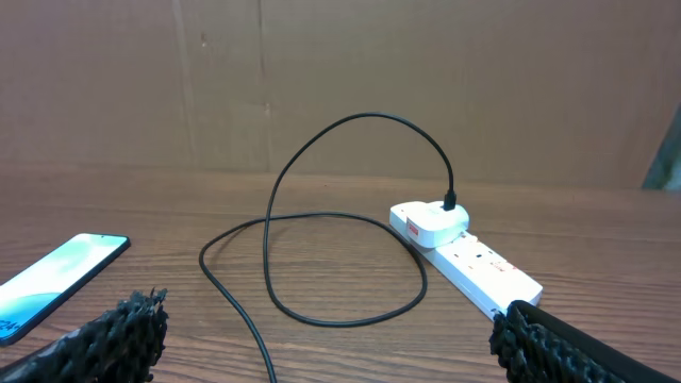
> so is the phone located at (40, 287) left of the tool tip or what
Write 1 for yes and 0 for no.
1
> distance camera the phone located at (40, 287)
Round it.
Around 14 inches.
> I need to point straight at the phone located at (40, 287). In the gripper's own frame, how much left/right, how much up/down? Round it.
12 inches to the left / 7 inches down.
